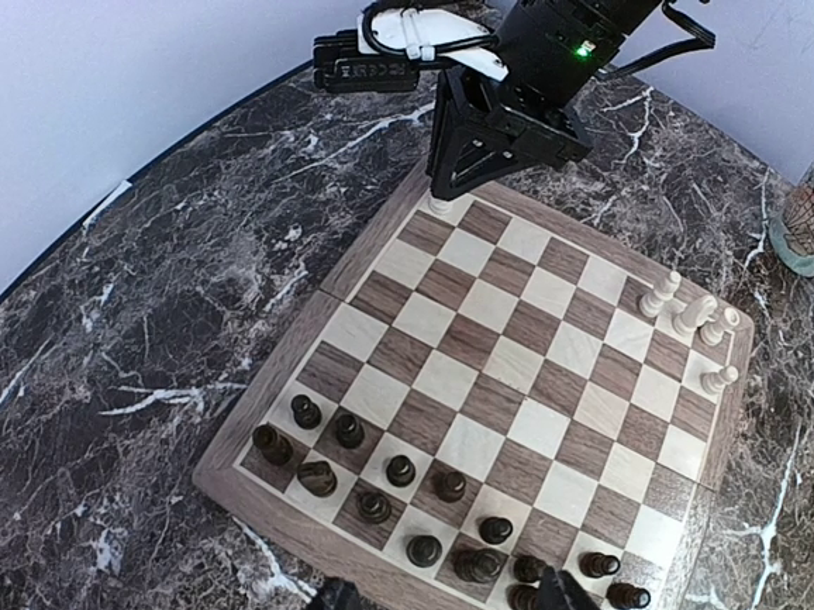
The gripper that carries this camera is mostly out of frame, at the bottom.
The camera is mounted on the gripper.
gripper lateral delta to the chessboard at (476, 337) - 20 mm to the right.
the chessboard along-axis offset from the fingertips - 208 mm.
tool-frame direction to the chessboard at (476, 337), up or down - Down.
